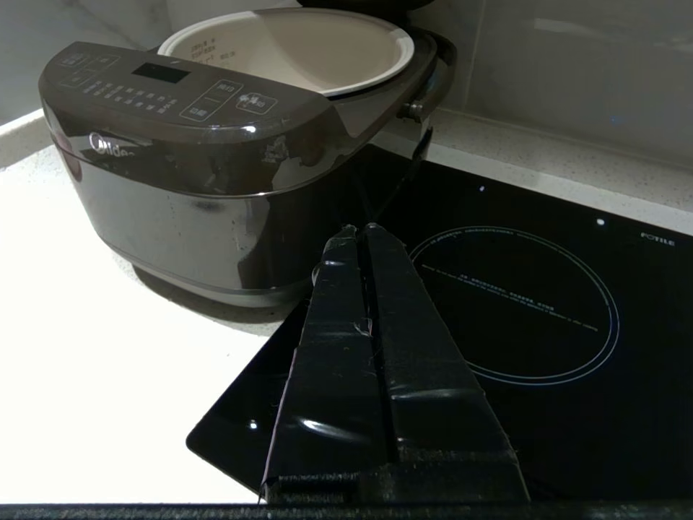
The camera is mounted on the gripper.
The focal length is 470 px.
The camera sees the cooker @ (190, 180) at a depth of 12 inches.
How much farther the spot at (276, 27) is than the spot at (673, 455) from the camera: 8 inches.
The range from the camera to the spot at (129, 167) is 12 inches.
The spot at (539, 448) appears at a camera distance of 13 inches.
In this image, the depth of the spot at (155, 259) is roughly 15 inches.
